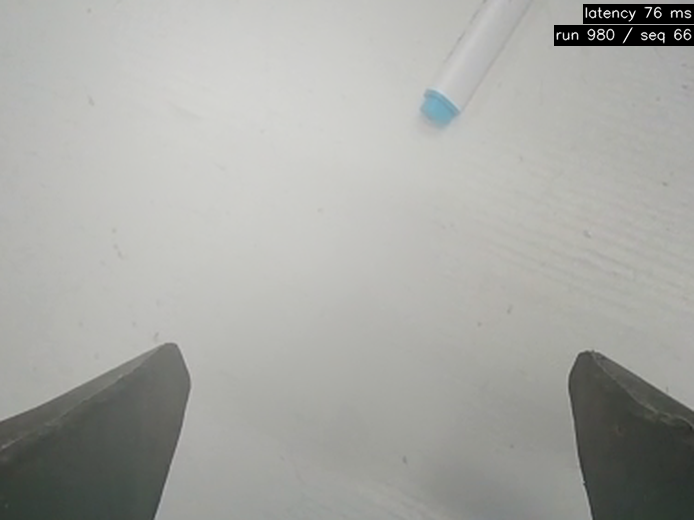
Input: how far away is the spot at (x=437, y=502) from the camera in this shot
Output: ~0.224 meters
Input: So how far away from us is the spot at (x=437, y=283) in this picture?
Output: ~0.231 meters
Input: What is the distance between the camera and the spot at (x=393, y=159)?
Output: ~0.240 meters
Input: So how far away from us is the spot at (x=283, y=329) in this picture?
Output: ~0.243 meters
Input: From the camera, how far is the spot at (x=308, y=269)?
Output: ~0.243 meters
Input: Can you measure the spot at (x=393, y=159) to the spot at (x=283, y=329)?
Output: ~0.067 meters
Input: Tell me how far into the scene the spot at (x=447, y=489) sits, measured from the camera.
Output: ~0.223 meters
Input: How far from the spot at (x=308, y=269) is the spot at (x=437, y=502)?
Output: ~0.086 meters
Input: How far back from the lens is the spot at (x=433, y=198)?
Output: ~0.235 meters
